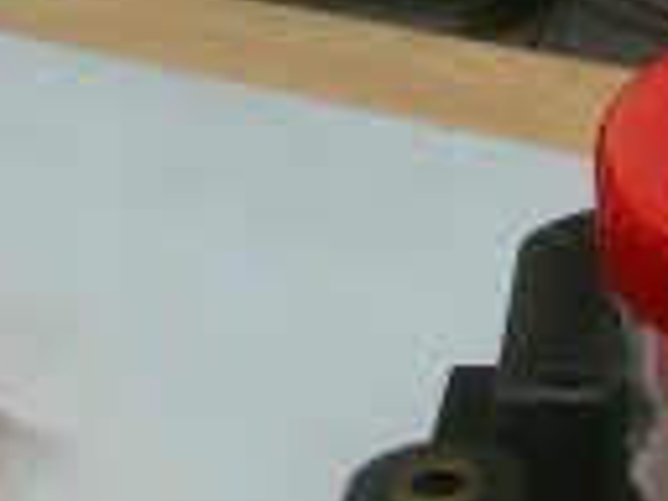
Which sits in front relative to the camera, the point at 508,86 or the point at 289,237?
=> point at 289,237
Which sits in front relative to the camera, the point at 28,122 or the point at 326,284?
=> point at 326,284
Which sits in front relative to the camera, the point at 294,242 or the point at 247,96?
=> point at 294,242
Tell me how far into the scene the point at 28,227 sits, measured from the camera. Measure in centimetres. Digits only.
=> 43.9
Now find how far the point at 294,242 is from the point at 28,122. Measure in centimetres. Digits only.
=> 15.1
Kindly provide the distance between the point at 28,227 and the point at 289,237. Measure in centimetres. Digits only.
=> 9.7
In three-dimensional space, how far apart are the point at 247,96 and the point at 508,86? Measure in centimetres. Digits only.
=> 11.1
